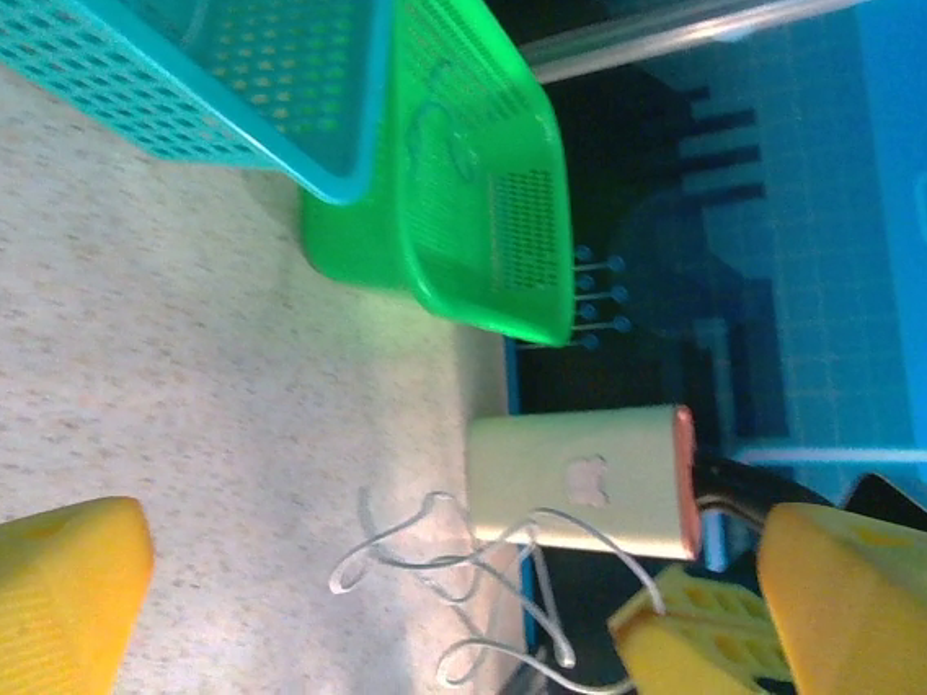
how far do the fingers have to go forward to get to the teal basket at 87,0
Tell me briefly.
About 12.9 cm along the axis.
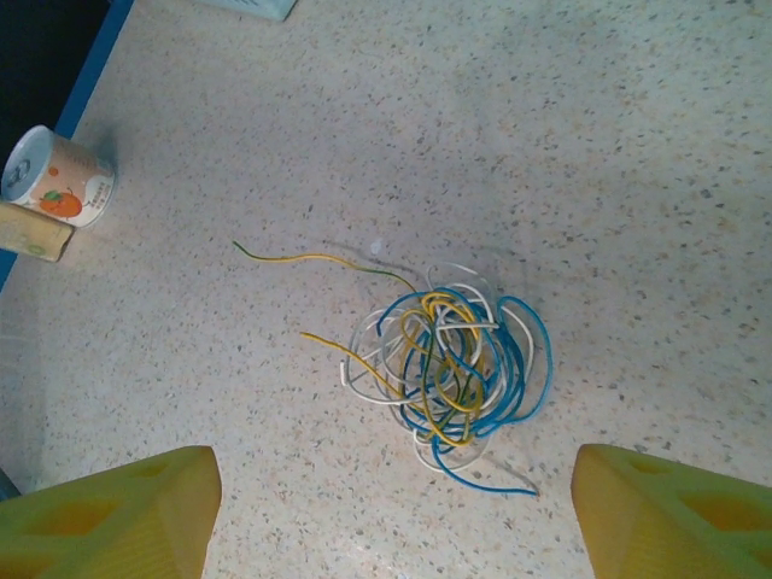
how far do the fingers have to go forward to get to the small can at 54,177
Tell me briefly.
About 33.9 cm along the axis.
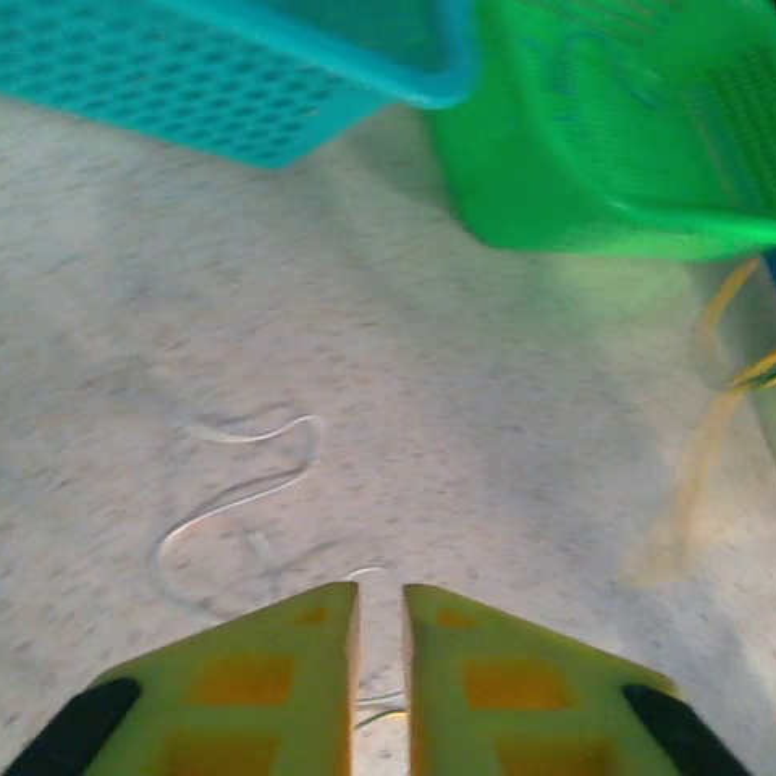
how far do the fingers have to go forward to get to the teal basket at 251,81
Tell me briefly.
About 19.2 cm along the axis.
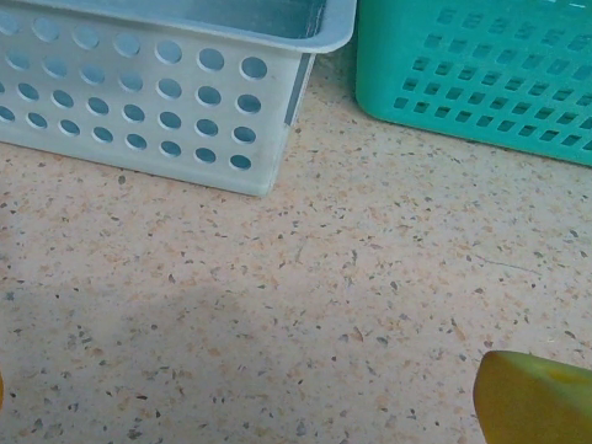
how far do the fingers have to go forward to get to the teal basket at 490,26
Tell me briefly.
About 13.5 cm along the axis.
